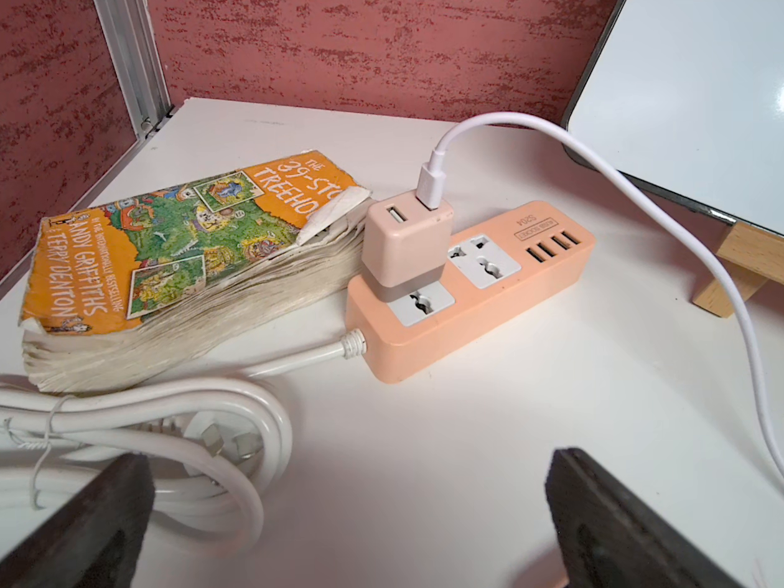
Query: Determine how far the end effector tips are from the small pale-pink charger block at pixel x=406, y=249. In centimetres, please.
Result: About 11.7cm
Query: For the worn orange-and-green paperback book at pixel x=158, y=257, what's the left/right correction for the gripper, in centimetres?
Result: Left by 11.0cm
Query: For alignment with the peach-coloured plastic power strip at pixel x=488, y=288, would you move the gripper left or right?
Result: Right
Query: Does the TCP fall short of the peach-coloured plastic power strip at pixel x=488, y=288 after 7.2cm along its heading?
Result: Yes
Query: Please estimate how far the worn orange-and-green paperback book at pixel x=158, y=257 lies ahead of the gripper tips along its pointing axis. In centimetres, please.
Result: About 14.8cm
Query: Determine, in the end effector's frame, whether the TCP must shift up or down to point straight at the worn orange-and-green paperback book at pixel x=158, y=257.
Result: Down
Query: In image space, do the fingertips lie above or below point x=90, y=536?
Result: Above
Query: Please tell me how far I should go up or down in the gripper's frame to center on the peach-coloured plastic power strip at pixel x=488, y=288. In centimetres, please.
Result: Down by 4.2cm
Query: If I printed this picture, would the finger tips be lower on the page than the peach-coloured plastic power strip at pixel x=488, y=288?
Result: Yes
